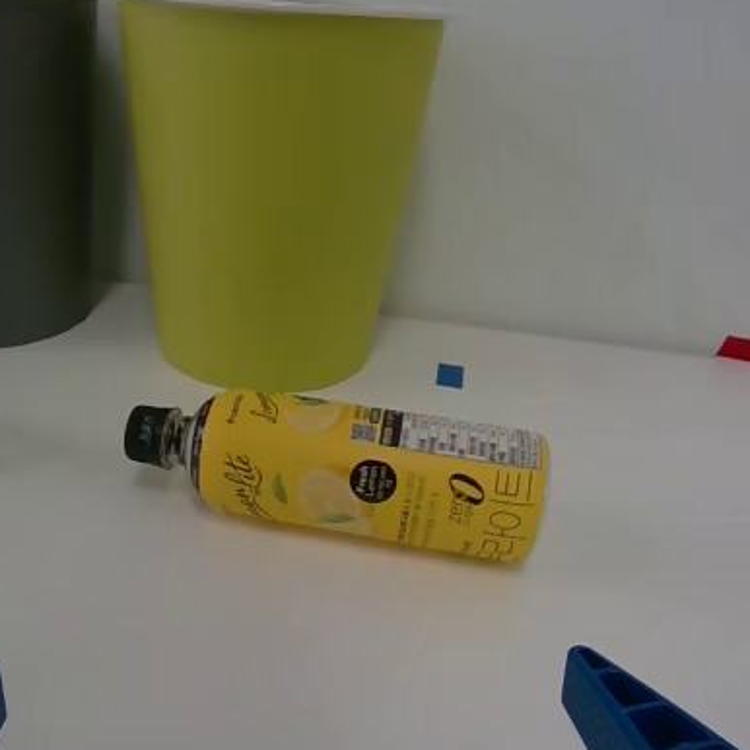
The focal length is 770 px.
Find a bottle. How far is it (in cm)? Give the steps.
Position in the image: (346, 469)
Edges: (125, 436), (543, 501)
Apparent size = sqrt((543 - 125)^2 + (501 - 436)^2) = 423 px
Actual size: about 20.5 cm
Depth = focal length * actual size / apparent size = 770 * 20.5 / 423 = 37.3 cm
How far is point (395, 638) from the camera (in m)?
0.333
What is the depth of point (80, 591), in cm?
34.3
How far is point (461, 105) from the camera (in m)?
0.565
